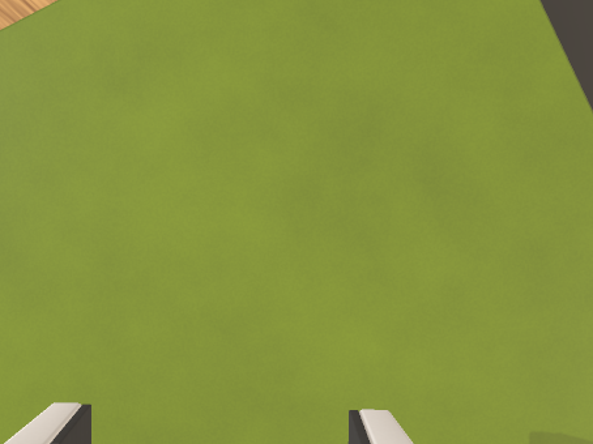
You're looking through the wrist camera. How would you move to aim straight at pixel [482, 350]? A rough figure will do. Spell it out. Right by three inches, up by zero inches.
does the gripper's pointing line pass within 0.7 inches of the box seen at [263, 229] No.
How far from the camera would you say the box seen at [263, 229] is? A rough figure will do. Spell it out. Eight inches.
